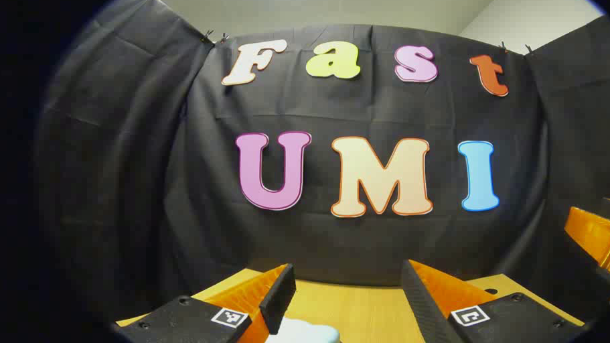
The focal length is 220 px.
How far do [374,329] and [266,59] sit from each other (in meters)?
1.23

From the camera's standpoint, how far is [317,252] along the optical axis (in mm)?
711

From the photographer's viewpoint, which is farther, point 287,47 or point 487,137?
point 287,47

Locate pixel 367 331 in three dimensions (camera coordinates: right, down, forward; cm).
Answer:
(13.0, 47.6, 39.1)

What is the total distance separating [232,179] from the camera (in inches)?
32.01

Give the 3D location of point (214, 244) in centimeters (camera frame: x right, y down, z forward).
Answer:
(-41.1, 35.4, 83.4)

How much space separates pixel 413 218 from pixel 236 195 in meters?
0.66

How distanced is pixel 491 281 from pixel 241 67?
1.51m

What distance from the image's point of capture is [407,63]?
726 mm

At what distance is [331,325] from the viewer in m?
0.44

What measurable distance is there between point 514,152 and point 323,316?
3.188 feet

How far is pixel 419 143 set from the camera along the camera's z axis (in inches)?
25.67

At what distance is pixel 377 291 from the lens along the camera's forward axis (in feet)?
2.00

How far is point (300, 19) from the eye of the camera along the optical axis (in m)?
1.67

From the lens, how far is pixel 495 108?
59.7 cm

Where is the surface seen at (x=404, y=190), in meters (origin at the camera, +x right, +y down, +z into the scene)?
(0.329, 0.074, 0.653)

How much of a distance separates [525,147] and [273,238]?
3.592ft

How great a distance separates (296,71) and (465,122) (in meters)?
0.74

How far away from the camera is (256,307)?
83mm

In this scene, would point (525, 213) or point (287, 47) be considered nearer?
point (525, 213)
